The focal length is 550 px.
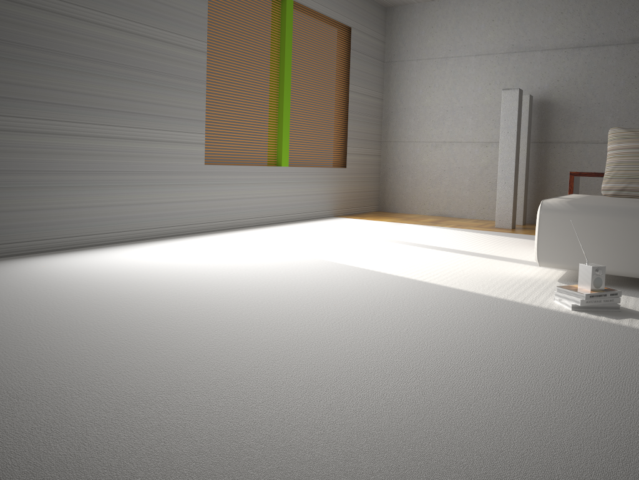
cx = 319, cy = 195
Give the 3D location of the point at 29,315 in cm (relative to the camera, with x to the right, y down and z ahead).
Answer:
(-128, 53, 244)

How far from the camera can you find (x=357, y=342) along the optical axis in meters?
2.22

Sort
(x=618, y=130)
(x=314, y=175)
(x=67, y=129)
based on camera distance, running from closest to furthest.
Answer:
1. (x=67, y=129)
2. (x=618, y=130)
3. (x=314, y=175)

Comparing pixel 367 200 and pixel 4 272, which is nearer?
pixel 4 272

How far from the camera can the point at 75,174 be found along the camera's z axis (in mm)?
4192

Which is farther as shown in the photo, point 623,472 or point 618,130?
point 618,130

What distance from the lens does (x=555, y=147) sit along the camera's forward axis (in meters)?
7.26

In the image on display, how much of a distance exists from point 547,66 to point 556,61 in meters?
0.12

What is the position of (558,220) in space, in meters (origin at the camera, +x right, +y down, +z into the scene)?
(1.54, 0.16, 3.56)

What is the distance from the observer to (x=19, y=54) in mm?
3781

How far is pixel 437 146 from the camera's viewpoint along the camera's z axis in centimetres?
813

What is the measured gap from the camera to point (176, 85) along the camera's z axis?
499cm

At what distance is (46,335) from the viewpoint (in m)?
2.17

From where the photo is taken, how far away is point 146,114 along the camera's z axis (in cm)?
473

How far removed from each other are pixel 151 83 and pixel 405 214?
4578mm

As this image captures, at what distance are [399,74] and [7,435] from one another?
7.70m

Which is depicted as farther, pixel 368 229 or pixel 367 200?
pixel 367 200

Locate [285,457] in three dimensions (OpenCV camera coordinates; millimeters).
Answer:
(-82, 633, 1334)

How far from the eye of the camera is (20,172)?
151 inches

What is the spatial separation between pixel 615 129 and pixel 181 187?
390 cm

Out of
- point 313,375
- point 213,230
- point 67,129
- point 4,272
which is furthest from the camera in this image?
point 213,230

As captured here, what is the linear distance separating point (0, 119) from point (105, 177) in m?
0.91

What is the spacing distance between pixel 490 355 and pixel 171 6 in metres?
4.10
